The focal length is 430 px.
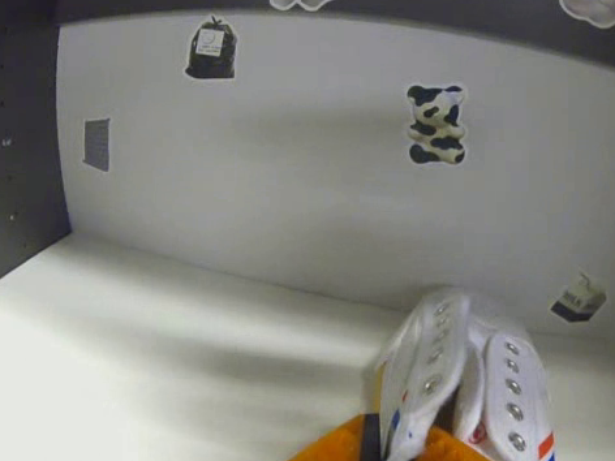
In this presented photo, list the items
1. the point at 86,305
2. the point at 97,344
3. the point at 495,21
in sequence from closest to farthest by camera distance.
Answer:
the point at 495,21 → the point at 97,344 → the point at 86,305

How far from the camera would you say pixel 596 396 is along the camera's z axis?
19.5 cm

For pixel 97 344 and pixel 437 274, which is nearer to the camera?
pixel 97 344

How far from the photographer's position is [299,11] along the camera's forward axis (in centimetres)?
20.8

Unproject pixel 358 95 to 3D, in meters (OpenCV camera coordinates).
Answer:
(0.027, -0.086, 0.222)

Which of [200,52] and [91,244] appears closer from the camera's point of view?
[200,52]

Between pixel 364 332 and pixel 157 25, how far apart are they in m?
0.269

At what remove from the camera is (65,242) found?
333 mm

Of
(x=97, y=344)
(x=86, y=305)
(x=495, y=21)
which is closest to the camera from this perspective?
(x=495, y=21)

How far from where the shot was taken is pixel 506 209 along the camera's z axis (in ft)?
0.744

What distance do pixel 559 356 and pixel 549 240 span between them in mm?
95

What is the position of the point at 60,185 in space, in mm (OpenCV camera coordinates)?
(-222, -44, 321)

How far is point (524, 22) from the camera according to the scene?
0.573 feet

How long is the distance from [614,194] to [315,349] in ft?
0.698

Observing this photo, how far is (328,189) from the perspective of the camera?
25.4 cm

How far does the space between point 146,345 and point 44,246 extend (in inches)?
6.72

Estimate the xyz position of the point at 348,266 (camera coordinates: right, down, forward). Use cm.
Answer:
(2.7, 2.7, 27.7)

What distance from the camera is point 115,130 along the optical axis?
0.281 metres

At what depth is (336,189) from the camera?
0.253 metres

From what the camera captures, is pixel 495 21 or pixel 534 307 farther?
pixel 534 307

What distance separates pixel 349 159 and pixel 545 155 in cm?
11.5

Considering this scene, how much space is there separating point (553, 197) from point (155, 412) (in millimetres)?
260

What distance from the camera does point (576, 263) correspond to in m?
0.227
